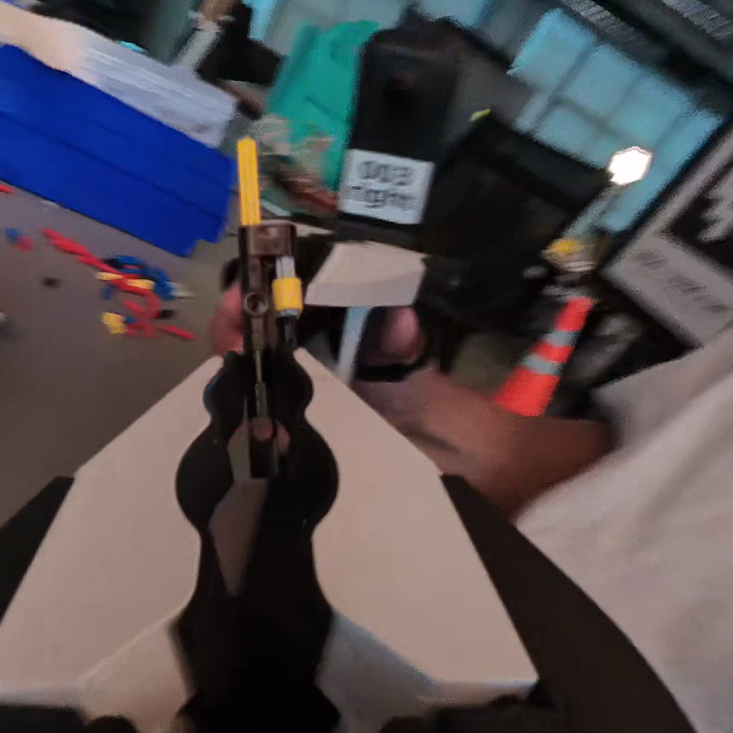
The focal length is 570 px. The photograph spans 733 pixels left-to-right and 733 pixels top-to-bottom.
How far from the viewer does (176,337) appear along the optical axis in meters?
0.395

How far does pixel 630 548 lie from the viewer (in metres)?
0.289

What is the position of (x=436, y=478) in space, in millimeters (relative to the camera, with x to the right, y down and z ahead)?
(11, 20, 98)

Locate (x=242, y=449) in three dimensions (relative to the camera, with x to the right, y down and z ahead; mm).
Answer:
(-72, 48, 307)

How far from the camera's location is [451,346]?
51.13 inches

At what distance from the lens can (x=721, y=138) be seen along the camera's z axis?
0.771 metres

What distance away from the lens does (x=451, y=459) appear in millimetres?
372

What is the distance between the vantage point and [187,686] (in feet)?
0.209

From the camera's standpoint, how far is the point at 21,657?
57 millimetres

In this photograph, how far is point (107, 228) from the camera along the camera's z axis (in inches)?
19.05

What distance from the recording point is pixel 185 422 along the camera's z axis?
4.09 inches

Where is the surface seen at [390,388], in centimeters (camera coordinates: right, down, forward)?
(0.9, 1.5, 32.0)
